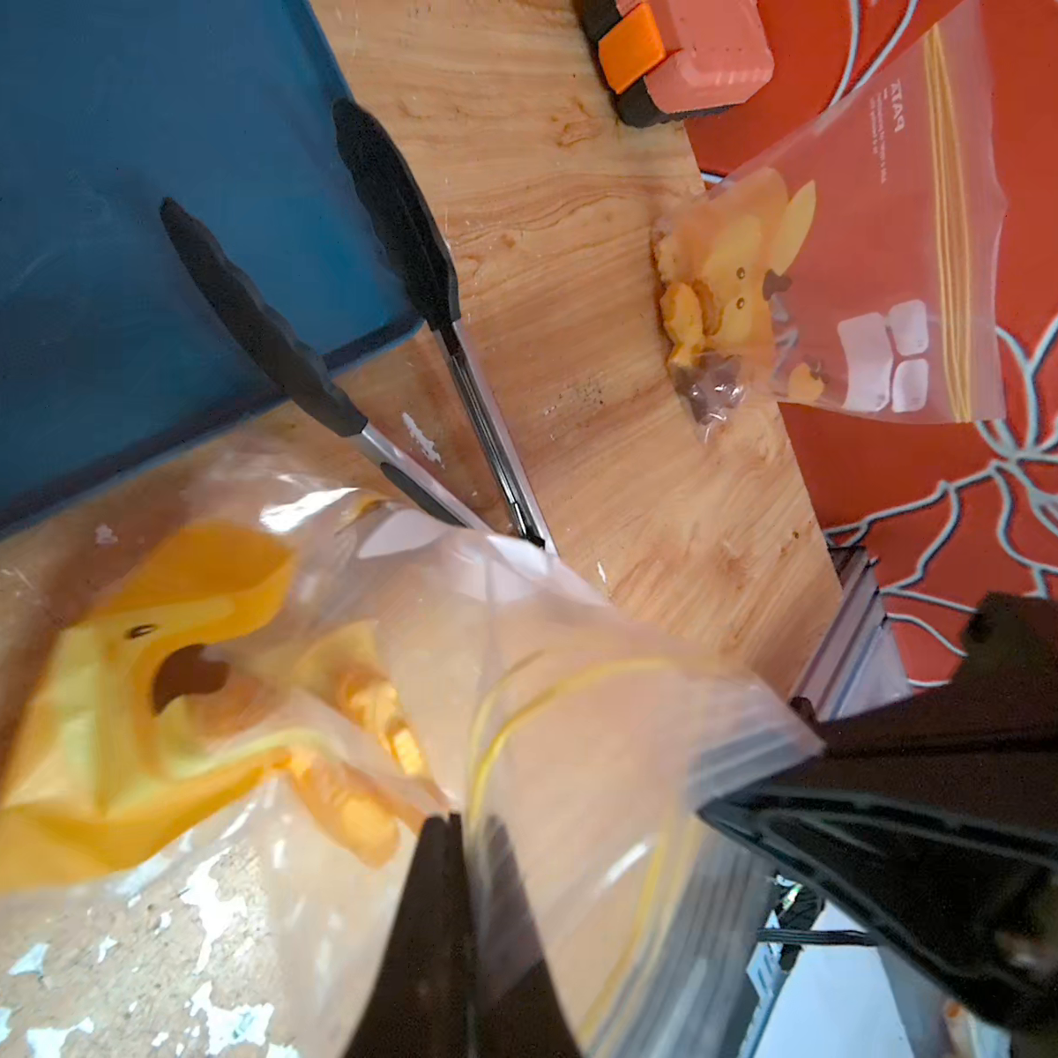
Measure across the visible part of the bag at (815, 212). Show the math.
True size ~ 20.5 cm
Edge pixels: (670, 215), (1005, 210)
Size in pixels = sqrt((1005 - 670)**2 + (215 - 210)**2) = 335 px
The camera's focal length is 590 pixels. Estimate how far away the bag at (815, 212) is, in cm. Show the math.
Distance from the camera = focal length * true size / size in pixels = 590 * 20.5 / 335 = 36.1 cm
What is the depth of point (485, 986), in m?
0.07
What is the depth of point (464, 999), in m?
0.06
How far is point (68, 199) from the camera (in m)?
0.20
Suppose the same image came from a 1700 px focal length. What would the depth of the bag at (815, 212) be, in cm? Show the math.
Distance from the camera = focal length * true size / size in pixels = 1700 * 20.5 / 335 = 104.0 cm
